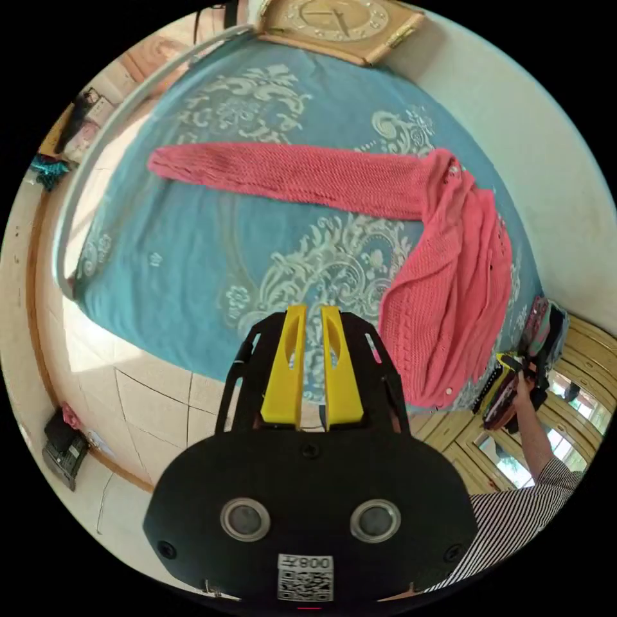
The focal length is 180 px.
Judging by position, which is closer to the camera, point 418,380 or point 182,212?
point 182,212

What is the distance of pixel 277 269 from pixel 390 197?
0.855ft

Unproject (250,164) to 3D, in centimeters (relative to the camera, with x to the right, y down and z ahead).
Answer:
(-9.9, -24.2, 22.3)

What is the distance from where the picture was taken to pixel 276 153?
221mm

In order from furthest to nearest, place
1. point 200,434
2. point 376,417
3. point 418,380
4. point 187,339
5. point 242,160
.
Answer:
point 200,434, point 418,380, point 187,339, point 242,160, point 376,417

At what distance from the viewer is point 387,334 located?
15.37 inches

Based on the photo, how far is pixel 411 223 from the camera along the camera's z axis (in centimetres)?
33.6

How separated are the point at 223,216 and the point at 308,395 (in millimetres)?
404

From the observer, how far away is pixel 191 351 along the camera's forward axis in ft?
1.02

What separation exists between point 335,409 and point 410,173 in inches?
16.59

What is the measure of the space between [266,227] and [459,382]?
779 mm

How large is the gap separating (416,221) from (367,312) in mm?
237

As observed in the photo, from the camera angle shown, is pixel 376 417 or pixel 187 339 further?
pixel 187 339

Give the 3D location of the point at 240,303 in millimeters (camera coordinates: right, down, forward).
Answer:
(-127, -18, 308)

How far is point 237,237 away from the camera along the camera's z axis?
0.28 m

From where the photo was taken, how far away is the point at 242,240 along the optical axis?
282mm

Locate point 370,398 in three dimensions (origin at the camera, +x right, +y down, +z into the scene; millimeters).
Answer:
(25, 35, 67)

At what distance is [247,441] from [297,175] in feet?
1.11

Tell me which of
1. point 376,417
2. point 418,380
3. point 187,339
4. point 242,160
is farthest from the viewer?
point 418,380

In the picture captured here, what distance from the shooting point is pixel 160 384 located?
86.8 cm

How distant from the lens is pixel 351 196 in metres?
0.28

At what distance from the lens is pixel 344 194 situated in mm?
275

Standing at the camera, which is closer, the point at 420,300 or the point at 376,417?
the point at 376,417
